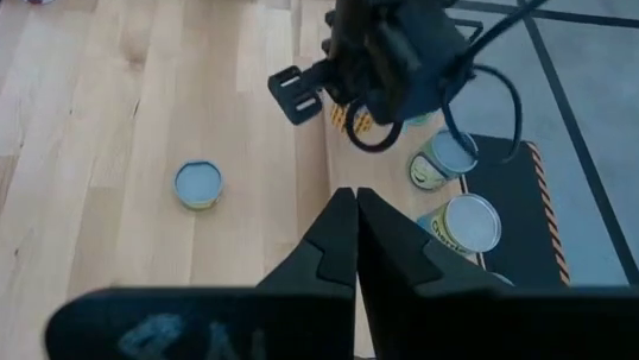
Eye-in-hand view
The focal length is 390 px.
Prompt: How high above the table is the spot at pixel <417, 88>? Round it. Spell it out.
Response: Thirty-two centimetres.

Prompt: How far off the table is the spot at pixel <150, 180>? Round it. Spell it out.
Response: Zero centimetres.

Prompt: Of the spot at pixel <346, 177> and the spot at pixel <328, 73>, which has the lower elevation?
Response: The spot at pixel <346, 177>.

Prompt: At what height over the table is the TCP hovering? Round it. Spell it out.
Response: Forty-three centimetres.

